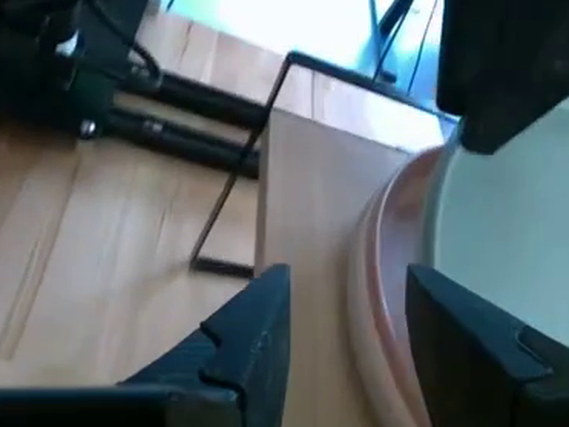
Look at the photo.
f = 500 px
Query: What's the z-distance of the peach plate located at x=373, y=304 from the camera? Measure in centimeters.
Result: 17.5 cm, roughly.
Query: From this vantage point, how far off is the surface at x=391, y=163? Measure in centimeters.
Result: It's about 27.0 cm away.
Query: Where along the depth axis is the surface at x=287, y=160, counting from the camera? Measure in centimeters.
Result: Its depth is about 23.9 cm.
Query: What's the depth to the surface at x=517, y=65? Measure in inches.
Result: Estimated at 5.1 in.
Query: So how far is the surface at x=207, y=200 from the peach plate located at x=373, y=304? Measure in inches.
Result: My estimate is 9.4 in.
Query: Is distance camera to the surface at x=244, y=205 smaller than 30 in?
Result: yes
